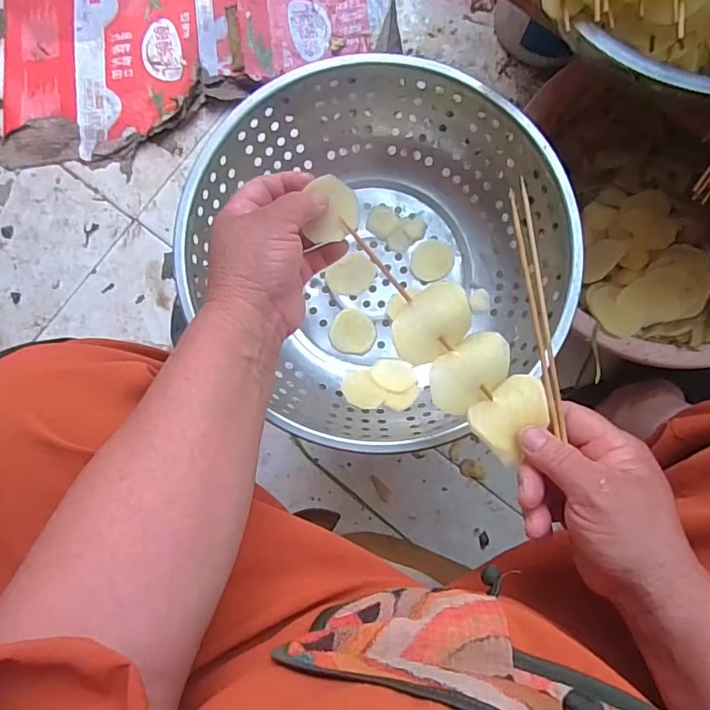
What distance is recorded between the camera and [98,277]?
76.4cm

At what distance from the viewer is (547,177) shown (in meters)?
0.43

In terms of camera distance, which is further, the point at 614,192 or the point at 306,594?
the point at 614,192

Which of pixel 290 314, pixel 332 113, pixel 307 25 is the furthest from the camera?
pixel 307 25

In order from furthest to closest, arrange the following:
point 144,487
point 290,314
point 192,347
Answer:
1. point 290,314
2. point 192,347
3. point 144,487

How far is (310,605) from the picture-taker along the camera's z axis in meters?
0.34

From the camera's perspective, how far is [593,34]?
1.236 ft

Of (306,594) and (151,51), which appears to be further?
(151,51)

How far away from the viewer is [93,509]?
9.31 inches

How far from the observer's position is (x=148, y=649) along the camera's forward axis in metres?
0.22

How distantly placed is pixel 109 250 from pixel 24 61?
34.0cm

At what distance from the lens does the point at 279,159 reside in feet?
1.58

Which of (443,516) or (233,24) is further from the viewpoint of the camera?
(233,24)

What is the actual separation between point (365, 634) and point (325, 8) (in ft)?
2.82

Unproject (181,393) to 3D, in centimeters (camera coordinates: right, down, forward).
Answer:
(-9.3, 2.1, 27.1)

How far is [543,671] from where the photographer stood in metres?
0.26

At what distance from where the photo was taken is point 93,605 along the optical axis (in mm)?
213

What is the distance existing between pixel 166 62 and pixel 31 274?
390 mm

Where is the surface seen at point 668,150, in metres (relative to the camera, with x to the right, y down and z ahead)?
(0.392, -0.256, 0.628)

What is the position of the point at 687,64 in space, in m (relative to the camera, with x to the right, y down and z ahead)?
(0.280, -0.245, 0.424)

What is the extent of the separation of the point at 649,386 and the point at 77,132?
2.947 feet

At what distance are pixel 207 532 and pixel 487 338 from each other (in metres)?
0.21

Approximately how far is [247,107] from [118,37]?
55.0cm
